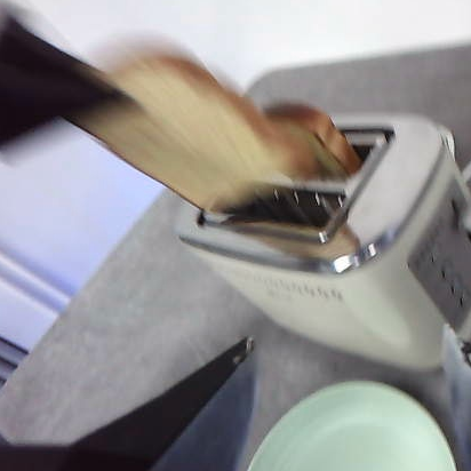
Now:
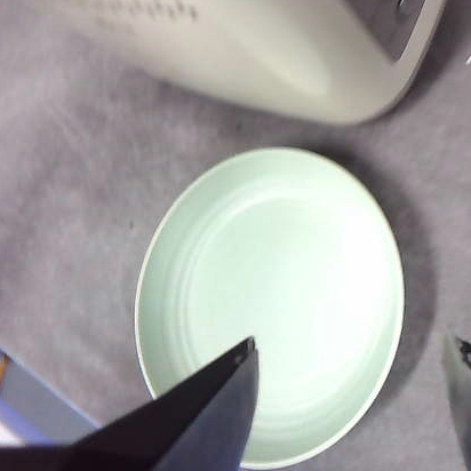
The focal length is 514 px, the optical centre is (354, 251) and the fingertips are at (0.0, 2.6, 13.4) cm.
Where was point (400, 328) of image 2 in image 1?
out of view
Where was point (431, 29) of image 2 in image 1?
out of view
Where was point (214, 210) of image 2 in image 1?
[310, 429]
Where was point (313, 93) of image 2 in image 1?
[400, 347]
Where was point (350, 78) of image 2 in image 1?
[426, 340]
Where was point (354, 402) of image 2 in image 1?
out of view
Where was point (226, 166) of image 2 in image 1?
[323, 393]
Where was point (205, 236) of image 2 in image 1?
[299, 449]
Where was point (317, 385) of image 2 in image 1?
out of view
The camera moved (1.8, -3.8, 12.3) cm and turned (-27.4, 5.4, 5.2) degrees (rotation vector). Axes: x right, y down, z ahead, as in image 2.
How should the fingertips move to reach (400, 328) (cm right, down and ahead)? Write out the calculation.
In image 1: out of view, so can't triangulate
Depth: about 28.0 cm
Right of the camera = (x - centre x) * depth / focal length = (400 - 354) * 28.0 / 514 = 2.5 cm
Down from the camera = (y - centre y) * depth / focal length = (328 - 251) * 28.0 / 514 = 4.2 cm
From the fingertips = (right, down, depth) - fingertips = (2.5, 4.2, 28.0) - (0.0, 2.6, 13.4) = (2.5, 1.6, 14.6) cm
Would closing now pinch that exact spot? no
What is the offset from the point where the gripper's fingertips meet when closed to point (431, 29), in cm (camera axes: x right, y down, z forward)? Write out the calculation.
In image 1: out of view, so can't triangulate
Depth: about 30.5 cm
Right of the camera = (x - centre x) * depth / focal length = (431 - 354) * 30.5 / 514 = 4.6 cm
Down from the camera = (y - centre y) * depth / focal length = (29 - 251) * 30.5 / 514 = -13.2 cm
From the fingertips = (right, down, depth) - fingertips = (4.6, -13.2, 30.5) - (0.0, 2.6, 13.4) = (4.6, -15.8, 17.1) cm
Would closing now pinch that exact spot? no
